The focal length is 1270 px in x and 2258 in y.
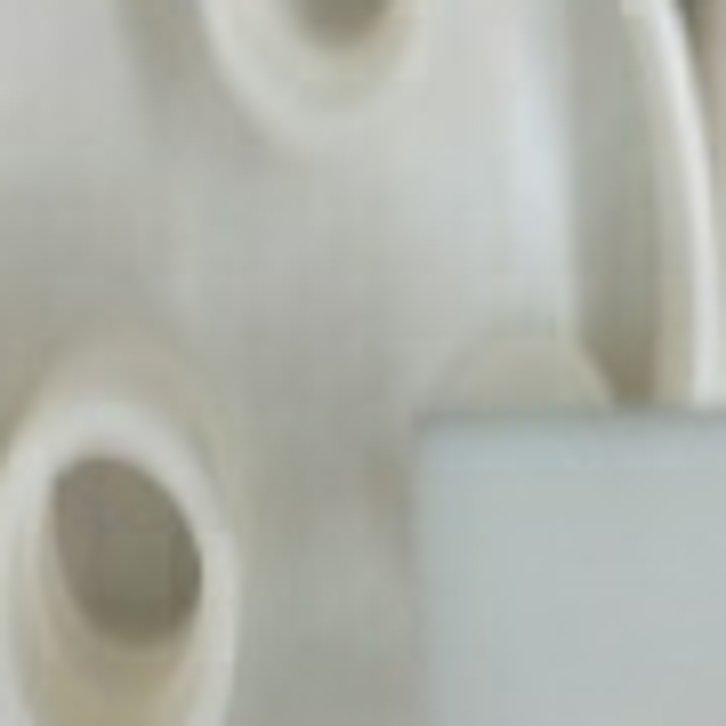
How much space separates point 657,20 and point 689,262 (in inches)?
0.72

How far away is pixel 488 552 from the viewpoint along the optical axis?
0.310 ft

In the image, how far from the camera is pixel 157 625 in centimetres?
18.9

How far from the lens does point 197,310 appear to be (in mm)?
183

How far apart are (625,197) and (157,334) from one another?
6.6 centimetres

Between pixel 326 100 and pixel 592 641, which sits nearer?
pixel 592 641

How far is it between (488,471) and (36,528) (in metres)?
0.100

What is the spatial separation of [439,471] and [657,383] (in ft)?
0.286

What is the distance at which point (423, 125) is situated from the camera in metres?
0.179

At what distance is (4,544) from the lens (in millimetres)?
170

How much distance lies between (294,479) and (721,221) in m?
0.065

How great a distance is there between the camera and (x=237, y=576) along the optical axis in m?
0.168

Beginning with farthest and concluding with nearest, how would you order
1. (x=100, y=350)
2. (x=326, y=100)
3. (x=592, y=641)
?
(x=100, y=350) → (x=326, y=100) → (x=592, y=641)

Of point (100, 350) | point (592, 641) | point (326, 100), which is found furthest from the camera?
point (100, 350)

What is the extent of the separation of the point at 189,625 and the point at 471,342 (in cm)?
4.6

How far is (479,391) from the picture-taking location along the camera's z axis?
0.586ft

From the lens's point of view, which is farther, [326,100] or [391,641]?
[391,641]

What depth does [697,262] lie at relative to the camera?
163 millimetres

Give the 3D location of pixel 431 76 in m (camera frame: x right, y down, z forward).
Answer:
(0.010, -0.022, 0.178)

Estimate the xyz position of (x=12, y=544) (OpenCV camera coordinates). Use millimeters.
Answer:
(-45, 13, 170)

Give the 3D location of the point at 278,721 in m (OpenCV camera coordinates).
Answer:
(-0.013, 0.030, 0.190)

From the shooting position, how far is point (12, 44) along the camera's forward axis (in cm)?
17.3

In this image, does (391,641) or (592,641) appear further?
(391,641)
